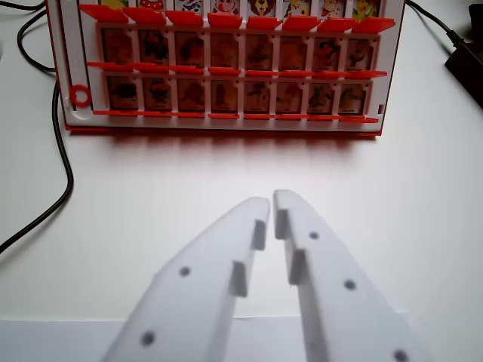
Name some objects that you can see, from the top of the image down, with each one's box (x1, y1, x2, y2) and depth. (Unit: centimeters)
- black cable: [406, 0, 464, 48]; 33.0 cm
- black cable: [17, 10, 56, 72]; 30.8 cm
- white paper sheet: [0, 317, 306, 362]; 18.0 cm

